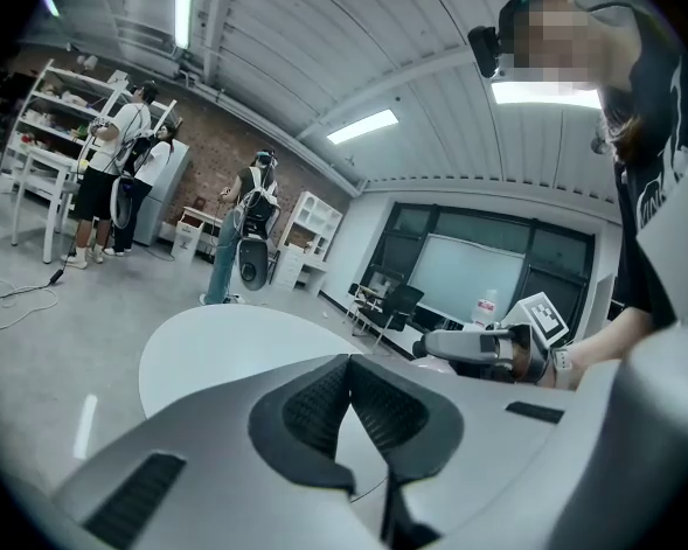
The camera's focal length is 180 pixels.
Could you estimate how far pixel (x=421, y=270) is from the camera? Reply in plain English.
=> The distance between the lens and pixel (x=421, y=270) is 117.8 in.
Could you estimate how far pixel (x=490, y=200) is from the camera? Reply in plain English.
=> The distance between the lens and pixel (x=490, y=200) is 82.0 in.
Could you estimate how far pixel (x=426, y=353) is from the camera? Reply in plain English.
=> The distance between the lens and pixel (x=426, y=353) is 6.8 in.
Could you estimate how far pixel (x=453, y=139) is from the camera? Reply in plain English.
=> The distance between the lens and pixel (x=453, y=139) is 67.2 in.
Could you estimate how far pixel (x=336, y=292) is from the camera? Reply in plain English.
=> The distance between the lens and pixel (x=336, y=292) is 149.0 in.
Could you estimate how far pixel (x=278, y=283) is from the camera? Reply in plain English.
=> The distance between the lens and pixel (x=278, y=283) is 124.0 in.
